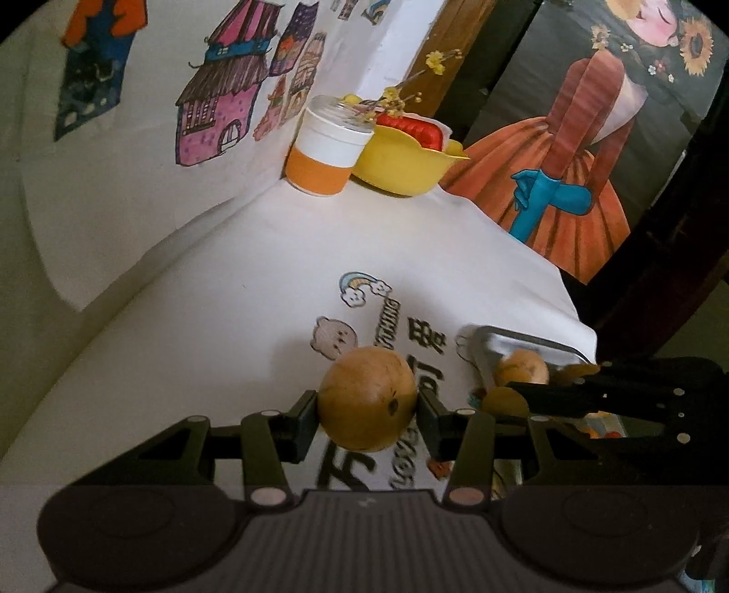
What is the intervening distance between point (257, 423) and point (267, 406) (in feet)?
0.299

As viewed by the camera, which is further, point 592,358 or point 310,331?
point 592,358

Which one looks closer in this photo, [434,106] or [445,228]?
[445,228]

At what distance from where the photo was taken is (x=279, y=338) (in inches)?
8.64

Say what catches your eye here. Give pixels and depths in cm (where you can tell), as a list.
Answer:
- round tan fruit (367, 404): 13.1 cm
- tray (524, 342)
- white tablecloth (228, 297): 22.2 cm

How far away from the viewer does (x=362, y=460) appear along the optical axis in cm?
18.1

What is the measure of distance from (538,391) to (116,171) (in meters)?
0.250

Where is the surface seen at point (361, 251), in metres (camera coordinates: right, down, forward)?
(-0.005, -0.065, 0.339)

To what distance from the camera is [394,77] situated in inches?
20.00

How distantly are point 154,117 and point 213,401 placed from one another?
15.4 centimetres

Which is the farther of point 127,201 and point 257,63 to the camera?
point 257,63

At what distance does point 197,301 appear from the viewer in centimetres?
20.6

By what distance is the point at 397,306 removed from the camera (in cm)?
29.8

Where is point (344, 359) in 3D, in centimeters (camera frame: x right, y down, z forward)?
(-1.0, 1.9, 14.6)

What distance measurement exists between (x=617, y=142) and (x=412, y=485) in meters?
0.989

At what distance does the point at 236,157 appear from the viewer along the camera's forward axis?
22.0cm

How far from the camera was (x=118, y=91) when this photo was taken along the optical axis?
0.298 feet

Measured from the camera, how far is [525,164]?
0.755 meters
